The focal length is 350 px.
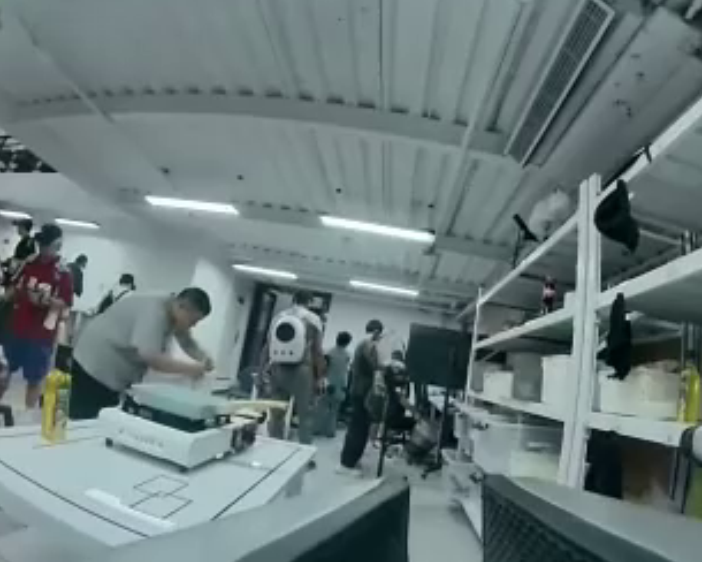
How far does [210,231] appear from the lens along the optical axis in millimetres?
5467

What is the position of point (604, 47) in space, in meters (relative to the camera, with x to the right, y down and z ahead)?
(1.091, -1.134, 1.171)

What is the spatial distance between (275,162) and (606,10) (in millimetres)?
3108

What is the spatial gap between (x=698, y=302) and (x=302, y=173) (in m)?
3.528

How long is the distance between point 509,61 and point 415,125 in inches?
32.83

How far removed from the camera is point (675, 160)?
77.5 centimetres

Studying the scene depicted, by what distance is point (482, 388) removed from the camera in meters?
2.600

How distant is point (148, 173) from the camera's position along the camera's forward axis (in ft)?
13.647

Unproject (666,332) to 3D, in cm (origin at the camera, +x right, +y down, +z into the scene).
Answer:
(145.1, 23.2, 118.2)

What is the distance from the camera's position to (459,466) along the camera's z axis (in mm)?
2307

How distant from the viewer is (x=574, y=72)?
1349 mm

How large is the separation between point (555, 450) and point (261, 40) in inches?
120.18

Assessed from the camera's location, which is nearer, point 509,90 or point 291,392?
point 509,90

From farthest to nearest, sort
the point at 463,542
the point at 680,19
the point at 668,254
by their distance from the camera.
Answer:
the point at 463,542 → the point at 668,254 → the point at 680,19

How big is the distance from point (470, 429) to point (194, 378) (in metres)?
1.802

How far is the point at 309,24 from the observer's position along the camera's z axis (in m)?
1.901

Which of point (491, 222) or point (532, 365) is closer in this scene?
point (532, 365)

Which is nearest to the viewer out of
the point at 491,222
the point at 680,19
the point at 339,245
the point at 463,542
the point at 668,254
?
the point at 680,19

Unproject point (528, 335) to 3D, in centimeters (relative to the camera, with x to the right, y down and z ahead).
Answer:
(102.7, 31.7, 183.6)

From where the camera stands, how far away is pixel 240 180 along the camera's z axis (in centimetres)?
406.3

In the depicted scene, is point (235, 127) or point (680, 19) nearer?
point (680, 19)

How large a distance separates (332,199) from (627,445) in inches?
145.63

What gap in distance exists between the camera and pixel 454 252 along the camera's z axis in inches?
166.70
